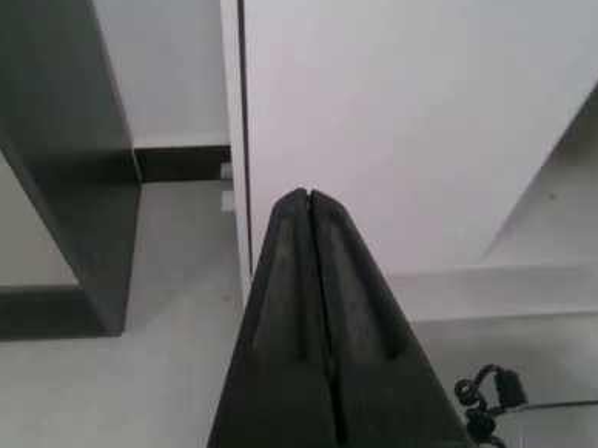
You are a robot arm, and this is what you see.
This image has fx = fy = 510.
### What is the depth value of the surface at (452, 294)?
It's 0.678 m away.

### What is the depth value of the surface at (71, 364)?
It's 0.617 m away.

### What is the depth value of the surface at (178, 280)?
It's 0.696 m away.

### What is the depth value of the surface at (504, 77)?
It's 0.364 m away.

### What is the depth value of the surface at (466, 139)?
It's 0.410 m away.

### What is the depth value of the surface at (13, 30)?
It's 0.369 m away.

